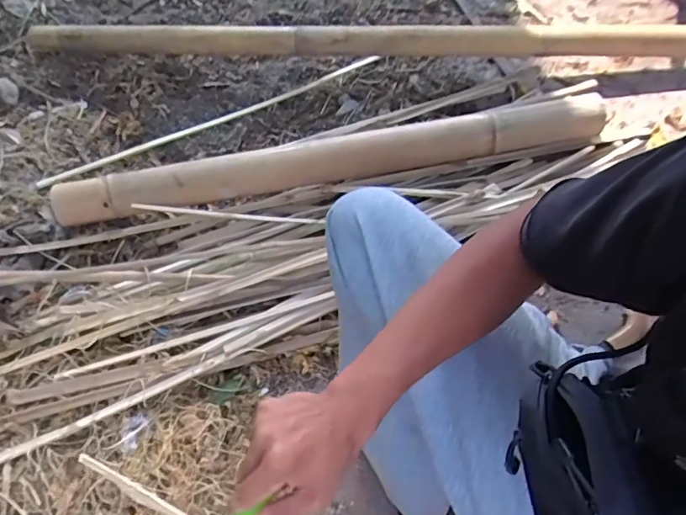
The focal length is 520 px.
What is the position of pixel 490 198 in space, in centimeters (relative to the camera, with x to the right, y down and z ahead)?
(27.5, -11.0, 97.6)

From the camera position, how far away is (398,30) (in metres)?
1.18

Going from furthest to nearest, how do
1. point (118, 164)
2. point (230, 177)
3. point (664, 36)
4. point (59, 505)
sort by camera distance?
1. point (664, 36)
2. point (118, 164)
3. point (230, 177)
4. point (59, 505)

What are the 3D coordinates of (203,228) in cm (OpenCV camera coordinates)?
(-27.2, -5.7, 102.7)

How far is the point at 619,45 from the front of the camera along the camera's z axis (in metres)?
1.25

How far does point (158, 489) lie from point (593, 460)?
0.63 meters

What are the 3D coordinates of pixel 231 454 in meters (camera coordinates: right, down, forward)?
(-0.173, 0.306, 0.814)

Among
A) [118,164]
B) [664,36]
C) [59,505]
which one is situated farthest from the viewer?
[664,36]

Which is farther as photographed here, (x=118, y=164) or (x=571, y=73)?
(x=571, y=73)

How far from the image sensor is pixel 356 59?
4.106 feet

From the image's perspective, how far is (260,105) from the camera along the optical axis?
119.3 centimetres

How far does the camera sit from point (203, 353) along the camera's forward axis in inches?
33.95

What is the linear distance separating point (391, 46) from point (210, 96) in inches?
17.07

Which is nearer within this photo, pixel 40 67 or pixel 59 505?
pixel 59 505

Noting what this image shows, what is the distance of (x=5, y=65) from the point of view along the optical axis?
1.21m

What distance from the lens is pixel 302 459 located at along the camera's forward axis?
411 mm

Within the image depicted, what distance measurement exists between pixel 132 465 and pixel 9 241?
1.542 feet

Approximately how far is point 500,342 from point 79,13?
1385mm

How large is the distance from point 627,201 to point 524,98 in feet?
3.06

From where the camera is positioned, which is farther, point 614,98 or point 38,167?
point 614,98

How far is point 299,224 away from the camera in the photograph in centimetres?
96.8

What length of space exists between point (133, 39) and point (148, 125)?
22.4 cm

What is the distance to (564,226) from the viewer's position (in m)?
0.41
